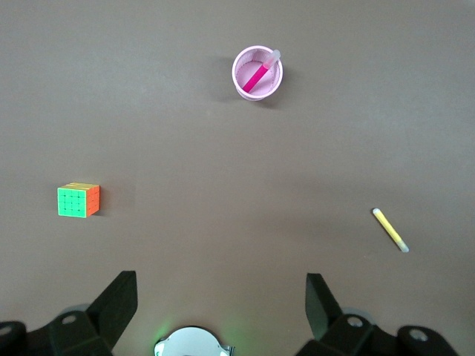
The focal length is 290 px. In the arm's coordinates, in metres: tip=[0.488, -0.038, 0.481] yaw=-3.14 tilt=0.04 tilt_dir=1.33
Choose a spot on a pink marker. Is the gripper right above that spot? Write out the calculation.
Pink marker: pixel (274, 55)
Spot straight below the gripper: (237, 182)
Error right in the picture ≈ 0.072 m
Error up in the picture ≈ 0.234 m
Picture right, in the arm's axes = (cos(yaw), sin(yaw)) = (cos(-3.14), sin(-3.14)) = (-1.000, -0.002)
Picture up, in the arm's axes = (-sin(yaw), cos(yaw)) = (0.002, -1.000)
Move = error right * picture right + error up * picture up = 0.072 * (-1.000, -0.002) + 0.234 * (0.002, -1.000) = (-0.072, -0.234) m
New position = tip + move = (0.488, -0.038) + (-0.072, -0.234) = (0.416, -0.272) m
Distance to move = sqrt((-0.072)^2 + (-0.234)^2) = 0.245 m
Lined up (within 0.02 m)? 0.245 >= 0.02, so no
